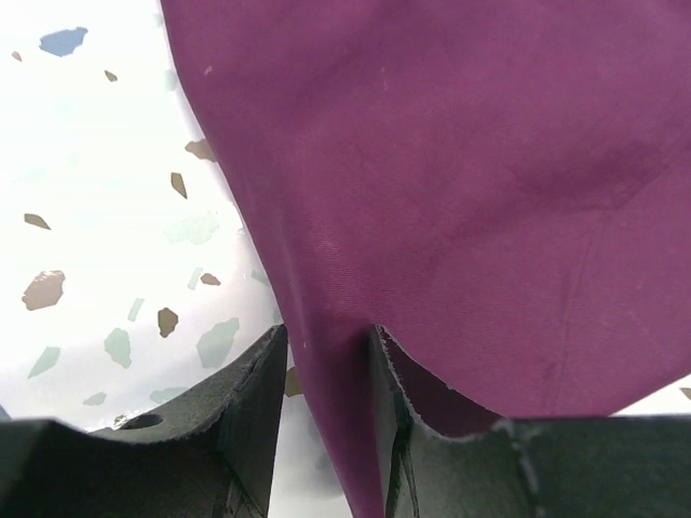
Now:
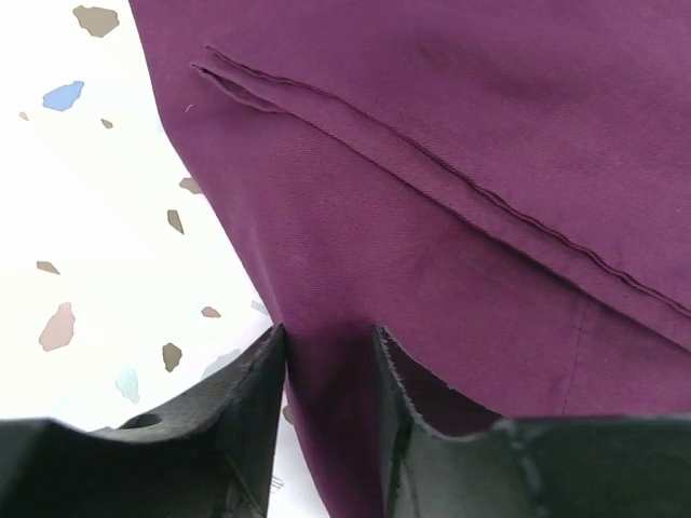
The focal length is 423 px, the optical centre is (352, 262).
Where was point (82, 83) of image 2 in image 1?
[86, 30]
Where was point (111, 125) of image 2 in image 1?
[116, 78]
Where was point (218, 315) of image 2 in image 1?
[218, 283]
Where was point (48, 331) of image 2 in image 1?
[32, 290]
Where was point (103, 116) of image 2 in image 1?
[107, 67]
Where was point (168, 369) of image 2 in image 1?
[163, 335]
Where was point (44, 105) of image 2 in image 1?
[41, 47]
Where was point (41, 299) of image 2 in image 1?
[27, 254]
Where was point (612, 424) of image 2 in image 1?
on the gripper
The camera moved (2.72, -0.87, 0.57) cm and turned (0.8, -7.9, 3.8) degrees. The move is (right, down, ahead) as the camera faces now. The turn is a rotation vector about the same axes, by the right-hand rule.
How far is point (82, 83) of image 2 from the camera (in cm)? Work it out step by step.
In image 1: (86, 30)
Lens distortion: small
With the camera's turn undone = (86, 30) rotated by (-0.8, 7.9, -3.8) degrees = (150, 69)
Parallax in x = 150 - 82 = 68 px
Pixels from centre = 150 - 352 = -202 px
Depth = (focal length × move right - pixels from centre × move ahead) / parallax = (423 × 2.72 - (-202) × 0.57) / 68 = (1150.56 - (-115.14)) / 68 = 1265.7 / 68 = 18.6 cm
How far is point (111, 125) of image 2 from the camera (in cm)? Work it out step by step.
In image 1: (116, 78)
Lens distortion: small
With the camera's turn undone = (116, 78) rotated by (-0.8, 7.9, -3.8) degrees = (178, 110)
Parallax in x = 178 - 111 = 67 px
Pixels from centre = 178 - 352 = -174 px
Depth = (focal length × move right - pixels from centre × move ahead) / parallax = (423 × 2.72 - (-174) × 0.57) / 67 = (1150.56 - (-99.18)) / 67 = 1249.74 / 67 = 18.7 cm
